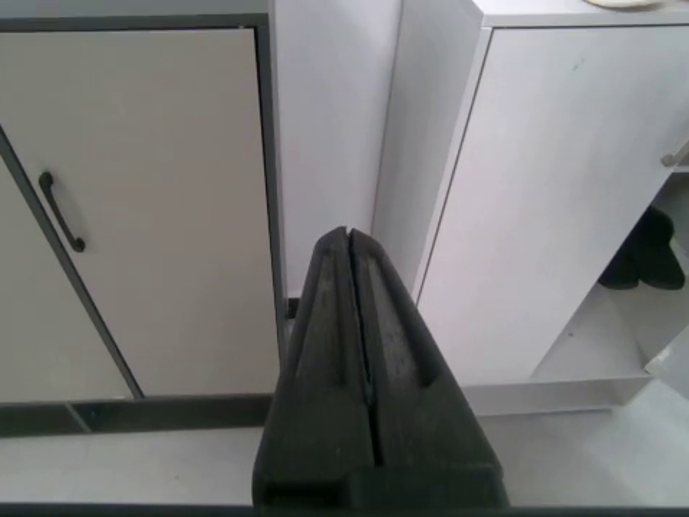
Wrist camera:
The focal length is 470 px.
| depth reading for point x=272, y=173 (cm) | 44 |
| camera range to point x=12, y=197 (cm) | 42 |
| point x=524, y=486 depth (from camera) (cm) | 79 |
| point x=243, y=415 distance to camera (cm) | 80 |
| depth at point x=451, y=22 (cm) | 42 |
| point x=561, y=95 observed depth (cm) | 41 |
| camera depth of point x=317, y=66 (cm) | 62 |
